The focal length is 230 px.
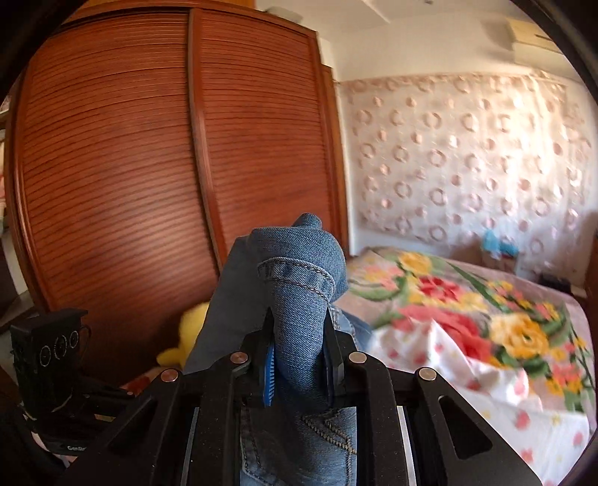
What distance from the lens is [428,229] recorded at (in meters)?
1.74

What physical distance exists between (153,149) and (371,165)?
1.72 m

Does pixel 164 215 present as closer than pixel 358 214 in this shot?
Yes

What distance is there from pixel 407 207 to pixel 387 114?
0.78m

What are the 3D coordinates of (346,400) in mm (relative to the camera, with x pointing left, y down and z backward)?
(-18, 51, -73)

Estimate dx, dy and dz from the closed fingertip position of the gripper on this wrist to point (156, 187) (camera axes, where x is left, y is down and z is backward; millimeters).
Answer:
(414, -243, -466)

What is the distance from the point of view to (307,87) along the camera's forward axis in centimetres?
93.3

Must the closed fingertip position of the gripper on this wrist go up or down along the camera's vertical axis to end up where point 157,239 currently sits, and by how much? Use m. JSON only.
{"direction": "up", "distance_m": 0.090}

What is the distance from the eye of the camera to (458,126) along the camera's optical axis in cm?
123.0

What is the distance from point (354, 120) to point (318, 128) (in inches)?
37.58

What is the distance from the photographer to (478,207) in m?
1.38

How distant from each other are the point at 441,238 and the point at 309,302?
78.18 inches

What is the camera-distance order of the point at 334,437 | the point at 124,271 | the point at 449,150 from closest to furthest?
the point at 334,437 < the point at 124,271 < the point at 449,150

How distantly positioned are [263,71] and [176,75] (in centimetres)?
37.1

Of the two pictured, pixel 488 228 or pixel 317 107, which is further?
pixel 488 228

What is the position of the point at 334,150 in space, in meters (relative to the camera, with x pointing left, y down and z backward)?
(-0.197, -0.559, -1.155)

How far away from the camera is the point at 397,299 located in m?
1.02

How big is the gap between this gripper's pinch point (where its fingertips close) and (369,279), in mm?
1162

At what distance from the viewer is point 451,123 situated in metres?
1.26

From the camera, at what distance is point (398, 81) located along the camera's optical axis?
1.34m

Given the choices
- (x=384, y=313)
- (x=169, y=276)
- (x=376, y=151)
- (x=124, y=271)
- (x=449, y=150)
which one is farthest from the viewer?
(x=376, y=151)

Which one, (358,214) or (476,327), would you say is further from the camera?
(358,214)

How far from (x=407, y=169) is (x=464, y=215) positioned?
581 millimetres

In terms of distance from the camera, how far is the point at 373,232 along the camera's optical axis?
211.1 cm

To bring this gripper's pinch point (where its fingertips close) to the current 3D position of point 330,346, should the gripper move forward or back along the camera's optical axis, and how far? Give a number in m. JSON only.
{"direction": "back", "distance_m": 0.039}

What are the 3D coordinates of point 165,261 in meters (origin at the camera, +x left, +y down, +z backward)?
(0.404, 0.013, -0.661)

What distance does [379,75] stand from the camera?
4.598 feet
